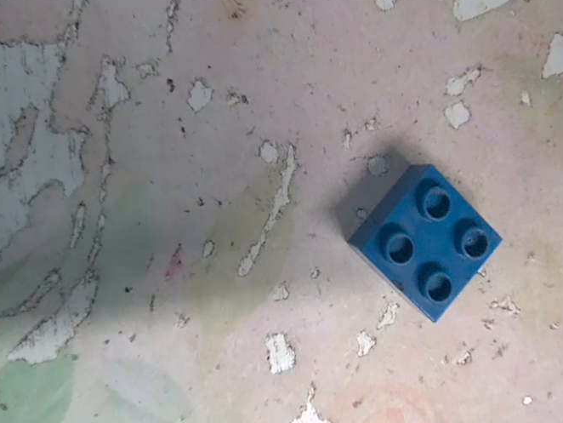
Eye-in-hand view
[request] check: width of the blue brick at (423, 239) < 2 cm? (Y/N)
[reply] N.
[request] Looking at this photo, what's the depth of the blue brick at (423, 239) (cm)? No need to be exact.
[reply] Somewhere near 17 cm.
